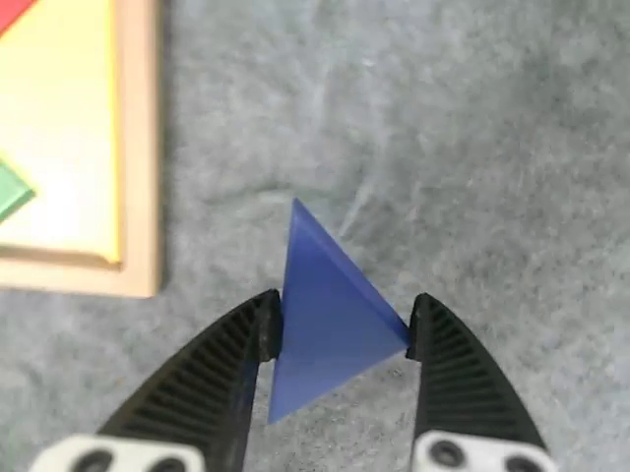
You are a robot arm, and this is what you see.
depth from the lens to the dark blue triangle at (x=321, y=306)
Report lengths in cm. The depth is 11.7 cm.
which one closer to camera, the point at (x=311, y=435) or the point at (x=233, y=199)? Pretty sure it's the point at (x=233, y=199).
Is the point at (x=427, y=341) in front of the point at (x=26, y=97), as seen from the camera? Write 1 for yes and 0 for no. 1
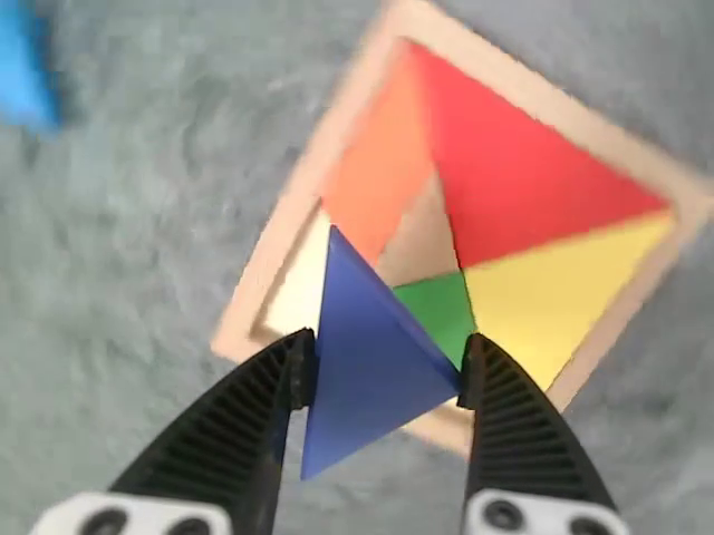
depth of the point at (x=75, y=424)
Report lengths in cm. The depth is 18.2 cm.
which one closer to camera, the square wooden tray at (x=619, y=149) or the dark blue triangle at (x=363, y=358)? Pretty sure it's the dark blue triangle.
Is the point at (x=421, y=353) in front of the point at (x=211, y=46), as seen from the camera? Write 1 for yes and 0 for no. 1
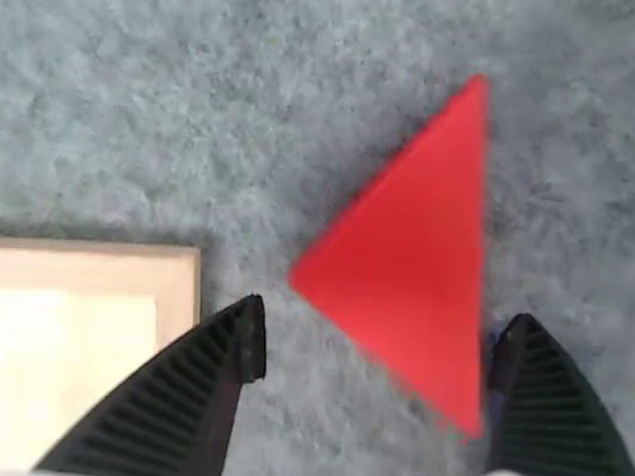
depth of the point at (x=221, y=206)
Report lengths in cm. The depth is 13.8 cm.
